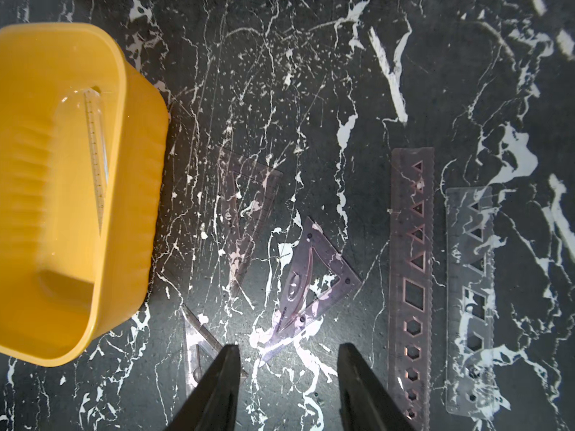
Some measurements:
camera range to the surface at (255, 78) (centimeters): 22.6
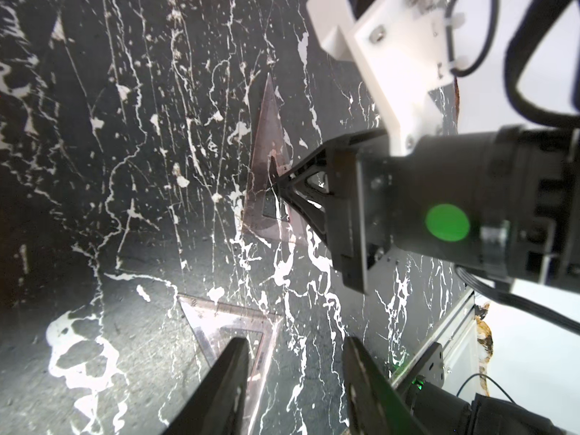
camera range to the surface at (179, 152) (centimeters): 15.2
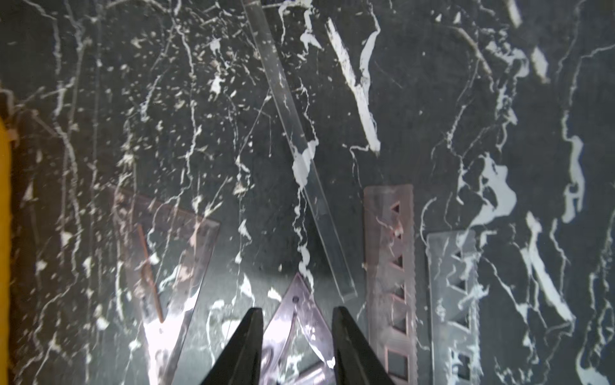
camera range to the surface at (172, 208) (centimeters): 13.3
